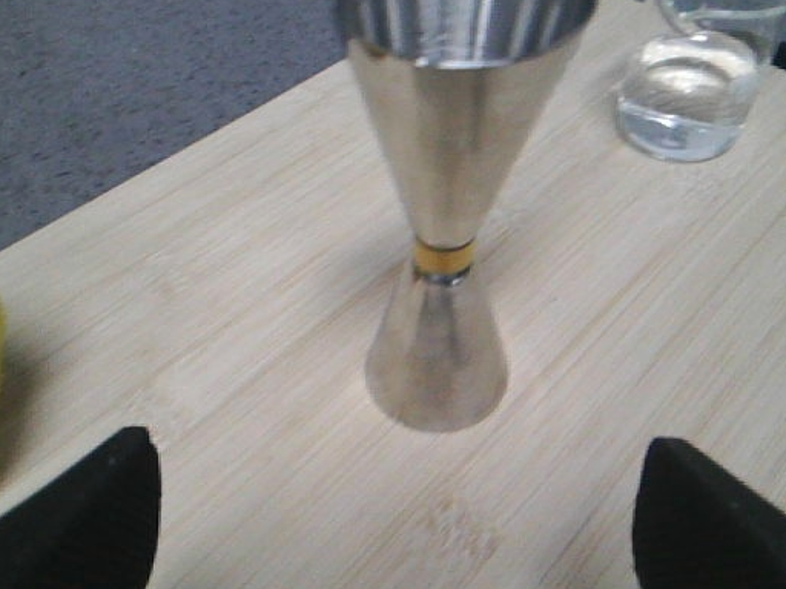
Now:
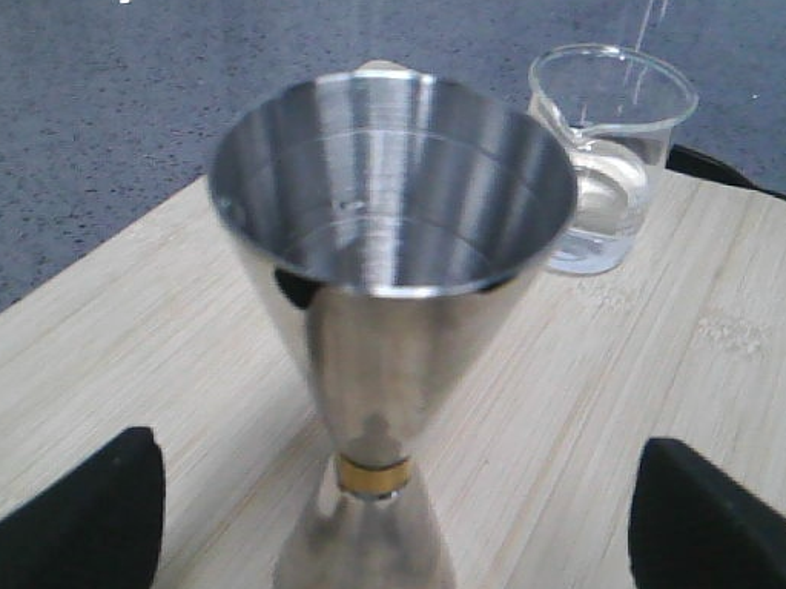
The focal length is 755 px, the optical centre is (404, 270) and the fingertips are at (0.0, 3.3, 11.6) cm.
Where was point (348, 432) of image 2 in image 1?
[420, 212]
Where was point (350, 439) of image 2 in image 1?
[421, 219]
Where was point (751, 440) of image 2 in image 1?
out of view
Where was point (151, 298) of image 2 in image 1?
[300, 146]
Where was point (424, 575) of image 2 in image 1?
[476, 352]
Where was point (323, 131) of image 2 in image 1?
out of view
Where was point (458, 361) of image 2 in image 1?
[503, 141]
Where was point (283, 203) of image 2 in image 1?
[381, 28]
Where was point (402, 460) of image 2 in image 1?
[463, 246]
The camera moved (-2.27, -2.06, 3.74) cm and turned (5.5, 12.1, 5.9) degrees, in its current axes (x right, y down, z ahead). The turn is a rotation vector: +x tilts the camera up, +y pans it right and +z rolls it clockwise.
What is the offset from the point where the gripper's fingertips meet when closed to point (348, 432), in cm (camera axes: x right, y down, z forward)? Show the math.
In image 1: (420, 212)
Lens distortion: small
With the camera's turn undone = (420, 212) rotated by (-5.5, -12.1, -5.9) degrees = (257, 291)
Shift in y = 291 - 432 = -141 px
Pixels from centre = 291 - 270 = 21 px
Depth = (focal length * move down - pixels from centre * move ahead) / shift = (755 * (-2.06) - 21 * 3.74) / (-141) = (-1555.3 - 78.54) / (-141) = -1633.84 / (-141) = 11.6 cm
Right of the camera = (x - centre x) * depth / focal length = (348 - 404) * 11.6 / 755 = -0.9 cm
Down from the camera = (y - centre y) * depth / focal length = (432 - 270) * 11.6 / 755 = 2.5 cm
From the fingertips = (right, down, depth) - fingertips = (-0.9, 2.5, 11.6) - (0.0, 3.3, 11.6) = (-0.9, -0.8, 0.0) cm
Would closing now pinch that exact spot? yes
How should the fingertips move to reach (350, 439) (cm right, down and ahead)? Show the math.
In image 1: (421, 219)
Lens distortion: small
With the camera's turn undone = (421, 219) rotated by (-5.5, -12.1, -5.9) degrees = (258, 298)
Shift in y = 298 - 439 = -141 px
Pixels from centre = 298 - 270 = 28 px
Depth = (focal length * move down - pixels from centre * move ahead) / shift = (755 * (-2.06) - 28 * 3.74) / (-141) = (-1555.3 - 104.72) / (-141) = -1660.02 / (-141) = 11.8 cm
Right of the camera = (x - centre x) * depth / focal length = (350 - 404) * 11.8 / 755 = -0.8 cm
Down from the camera = (y - centre y) * depth / focal length = (439 - 270) * 11.8 / 755 = 2.6 cm
From the fingertips = (right, down, depth) - fingertips = (-0.8, 2.6, 11.8) - (0.0, 3.3, 11.6) = (-0.8, -0.7, 0.2) cm
Would closing now pinch that exact spot? yes
